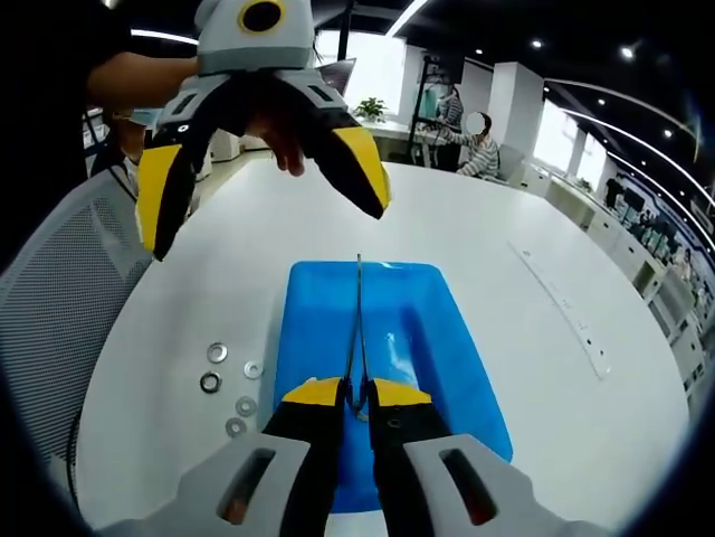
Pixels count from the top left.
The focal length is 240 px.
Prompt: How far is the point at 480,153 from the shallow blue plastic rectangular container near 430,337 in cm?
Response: 195.2 centimetres

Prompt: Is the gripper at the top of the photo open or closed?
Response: Open

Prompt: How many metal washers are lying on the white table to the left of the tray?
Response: Five

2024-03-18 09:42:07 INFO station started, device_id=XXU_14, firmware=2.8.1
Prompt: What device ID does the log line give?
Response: XXU_14

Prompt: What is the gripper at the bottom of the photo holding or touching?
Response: It is holding a thin metal object with long, narrow prongs.

